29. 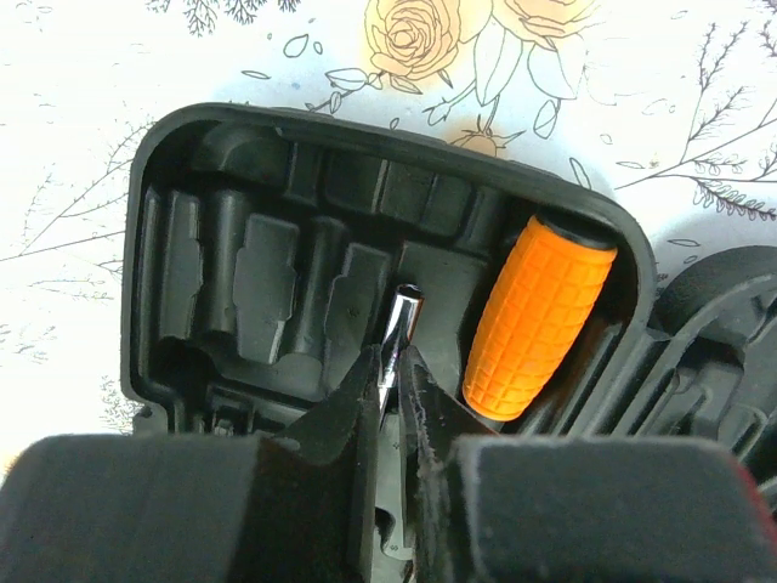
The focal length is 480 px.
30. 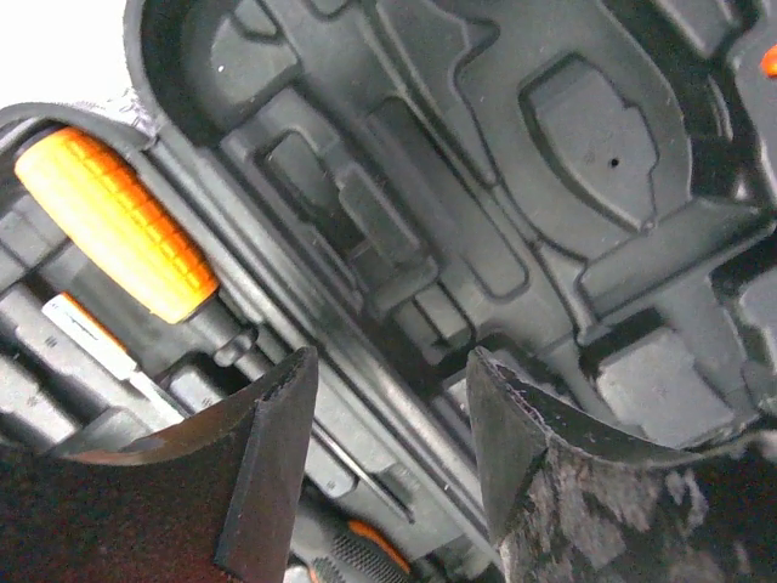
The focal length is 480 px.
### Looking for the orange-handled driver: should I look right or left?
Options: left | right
left

